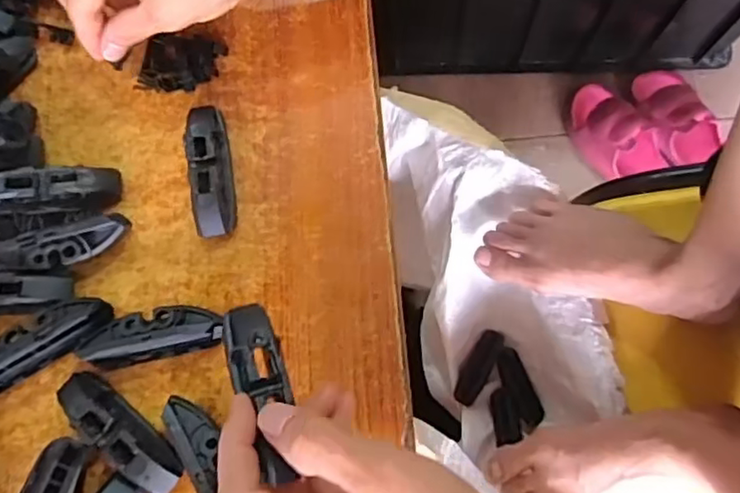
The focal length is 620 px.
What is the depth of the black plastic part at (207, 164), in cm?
33.1
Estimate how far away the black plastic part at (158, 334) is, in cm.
30.5
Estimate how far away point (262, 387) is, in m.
0.25
